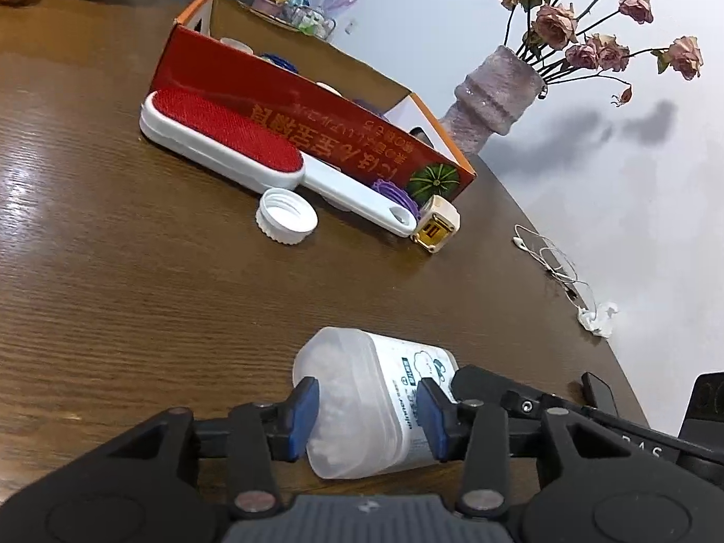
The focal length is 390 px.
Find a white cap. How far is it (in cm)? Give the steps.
Location: (286, 216)
Edges: (262, 194), (305, 237)
Span in pixels = √((305 - 262)² + (237 - 194)²) = 61 px
Actual span ≈ 4.0 cm
Depth = focal length · actual span / span in pixels = 390 · 4.0 / 61 = 25.6 cm
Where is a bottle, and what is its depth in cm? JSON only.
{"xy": [367, 431], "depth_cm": 13.6}
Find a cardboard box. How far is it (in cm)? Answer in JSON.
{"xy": [367, 146], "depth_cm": 33.9}
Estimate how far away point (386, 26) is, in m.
1.422
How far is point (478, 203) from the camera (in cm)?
60.9
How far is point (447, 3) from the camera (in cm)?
115.0
